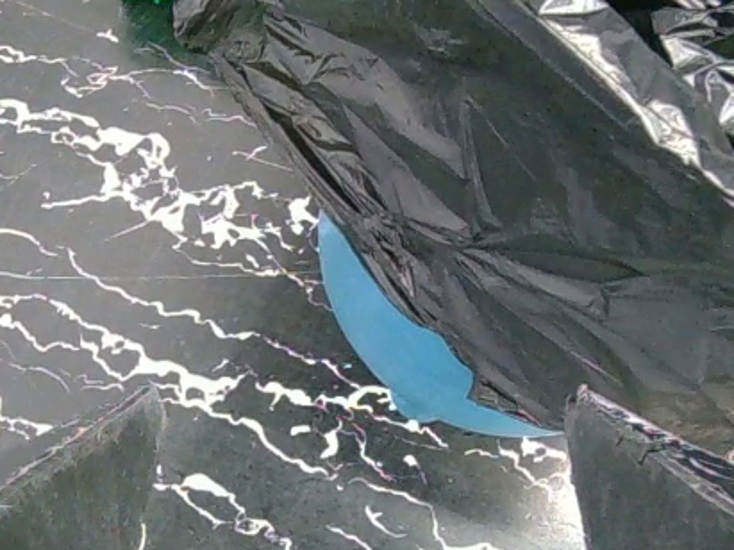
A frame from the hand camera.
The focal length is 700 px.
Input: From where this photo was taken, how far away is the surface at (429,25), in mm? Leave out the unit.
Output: 158
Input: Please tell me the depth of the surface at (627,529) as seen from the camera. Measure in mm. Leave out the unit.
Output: 110
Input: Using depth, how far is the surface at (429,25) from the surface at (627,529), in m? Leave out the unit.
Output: 0.111
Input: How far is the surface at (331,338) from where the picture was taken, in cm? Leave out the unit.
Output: 43.2
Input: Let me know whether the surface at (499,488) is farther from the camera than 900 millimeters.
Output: no
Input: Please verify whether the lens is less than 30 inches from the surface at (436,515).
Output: yes
